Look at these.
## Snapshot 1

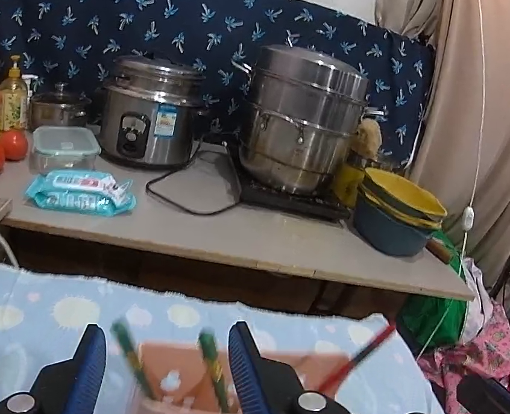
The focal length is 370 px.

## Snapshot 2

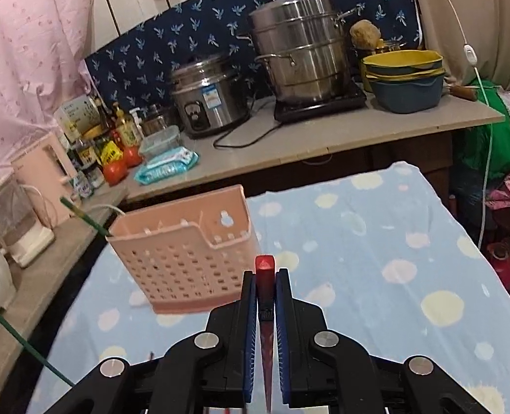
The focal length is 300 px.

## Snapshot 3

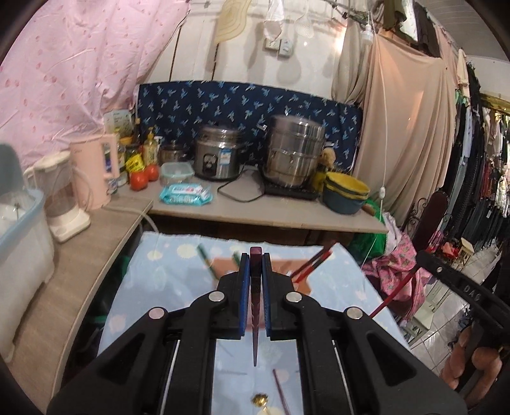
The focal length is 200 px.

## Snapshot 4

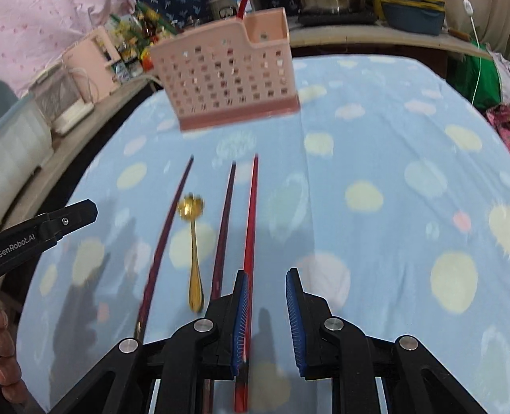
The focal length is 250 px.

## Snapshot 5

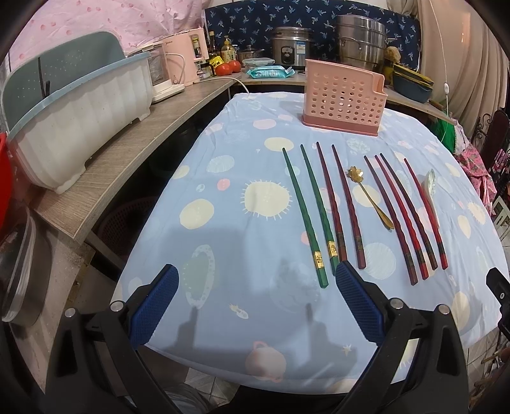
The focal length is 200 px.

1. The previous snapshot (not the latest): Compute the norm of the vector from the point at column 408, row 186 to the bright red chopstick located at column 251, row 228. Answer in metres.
~0.148 m
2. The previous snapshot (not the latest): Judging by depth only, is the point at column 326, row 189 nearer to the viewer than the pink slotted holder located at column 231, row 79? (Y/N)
Y
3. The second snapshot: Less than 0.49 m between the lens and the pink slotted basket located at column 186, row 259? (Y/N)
Y
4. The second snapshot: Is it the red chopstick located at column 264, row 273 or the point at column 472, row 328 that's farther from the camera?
Looks like the point at column 472, row 328.
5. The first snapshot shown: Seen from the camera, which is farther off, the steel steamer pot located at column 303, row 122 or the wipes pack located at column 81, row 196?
The steel steamer pot, I'd say.
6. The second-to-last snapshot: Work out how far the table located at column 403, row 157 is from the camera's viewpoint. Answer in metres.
Roughly 0.216 m from the viewpoint.
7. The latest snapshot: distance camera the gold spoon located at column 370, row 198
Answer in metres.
Approximately 0.246 m.
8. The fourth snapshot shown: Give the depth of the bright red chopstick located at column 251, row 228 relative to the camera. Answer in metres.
Around 0.209 m.
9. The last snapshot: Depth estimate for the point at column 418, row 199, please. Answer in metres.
That's 0.237 m.
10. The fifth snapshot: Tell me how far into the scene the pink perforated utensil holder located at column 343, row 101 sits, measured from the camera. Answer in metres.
It's 0.329 m away.
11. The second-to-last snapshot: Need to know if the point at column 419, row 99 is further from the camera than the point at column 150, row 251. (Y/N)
Y
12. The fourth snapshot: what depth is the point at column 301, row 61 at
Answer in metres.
Somewhere near 0.467 m.
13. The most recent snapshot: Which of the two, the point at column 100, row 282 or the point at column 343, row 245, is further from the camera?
That's the point at column 100, row 282.
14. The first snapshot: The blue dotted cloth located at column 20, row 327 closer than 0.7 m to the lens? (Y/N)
Y
